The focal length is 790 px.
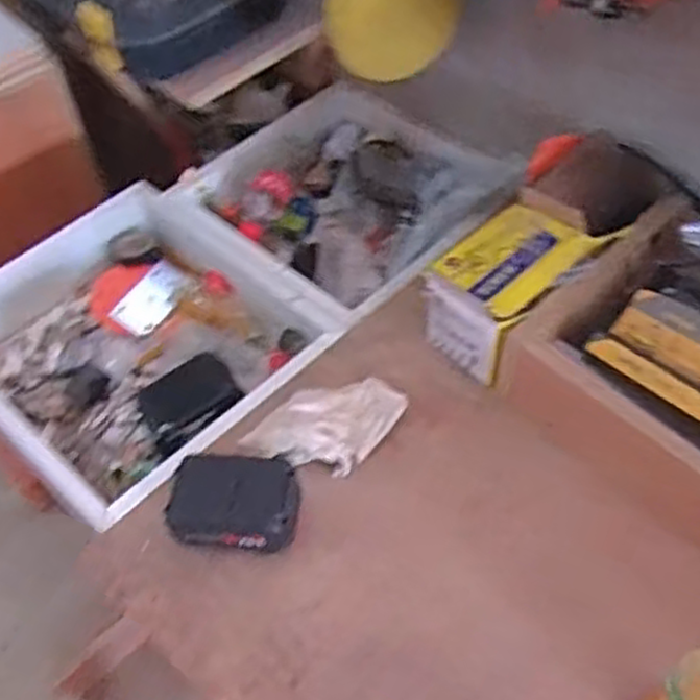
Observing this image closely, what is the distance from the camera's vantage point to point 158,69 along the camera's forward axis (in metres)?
1.05

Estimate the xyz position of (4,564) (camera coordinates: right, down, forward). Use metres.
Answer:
(-0.699, 0.435, 1.582)

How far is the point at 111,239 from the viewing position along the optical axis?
3.441 feet

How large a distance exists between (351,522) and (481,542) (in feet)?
0.41

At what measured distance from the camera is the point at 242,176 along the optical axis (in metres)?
1.11

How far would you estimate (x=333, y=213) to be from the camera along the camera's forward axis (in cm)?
111.1

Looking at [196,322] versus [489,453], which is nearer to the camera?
[489,453]

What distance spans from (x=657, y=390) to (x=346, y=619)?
1.151ft

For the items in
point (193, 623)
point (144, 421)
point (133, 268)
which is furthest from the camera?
point (133, 268)

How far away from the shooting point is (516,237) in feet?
2.73

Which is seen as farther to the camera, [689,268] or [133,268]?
[133,268]

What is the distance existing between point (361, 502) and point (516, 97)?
20.99 inches

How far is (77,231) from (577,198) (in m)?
0.61

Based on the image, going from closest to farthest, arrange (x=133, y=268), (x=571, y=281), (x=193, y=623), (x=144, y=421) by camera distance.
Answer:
1. (x=193, y=623)
2. (x=571, y=281)
3. (x=144, y=421)
4. (x=133, y=268)

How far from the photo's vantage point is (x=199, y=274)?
3.313 feet

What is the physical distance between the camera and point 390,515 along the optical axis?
0.76 m

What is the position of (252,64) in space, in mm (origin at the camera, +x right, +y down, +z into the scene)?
(-130, -381, 1089)

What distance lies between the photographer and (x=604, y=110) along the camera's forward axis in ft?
3.01

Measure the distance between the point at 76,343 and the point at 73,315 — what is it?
75 millimetres

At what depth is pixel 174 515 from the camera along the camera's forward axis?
2.313ft

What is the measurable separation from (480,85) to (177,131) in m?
0.64

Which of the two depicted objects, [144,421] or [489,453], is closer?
[489,453]

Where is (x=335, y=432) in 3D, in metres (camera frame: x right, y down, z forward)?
(-0.015, 0.082, 0.784)
